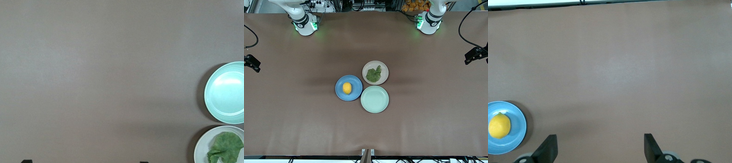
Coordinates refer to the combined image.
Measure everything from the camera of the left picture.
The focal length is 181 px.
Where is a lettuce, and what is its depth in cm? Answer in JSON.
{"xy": [224, 149], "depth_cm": 60.2}
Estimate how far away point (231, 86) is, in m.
0.581
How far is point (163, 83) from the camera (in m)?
0.597
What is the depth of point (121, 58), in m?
0.592
